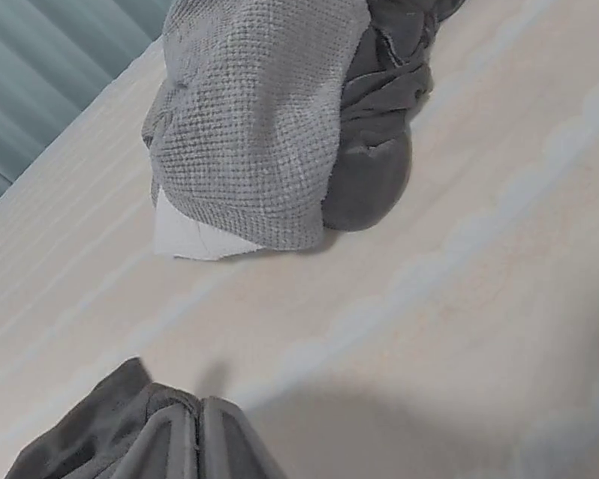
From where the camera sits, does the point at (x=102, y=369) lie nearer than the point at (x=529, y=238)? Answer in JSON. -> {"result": false}
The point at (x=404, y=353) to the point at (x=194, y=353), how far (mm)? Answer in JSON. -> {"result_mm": 108}
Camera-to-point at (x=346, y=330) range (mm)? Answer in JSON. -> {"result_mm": 165}
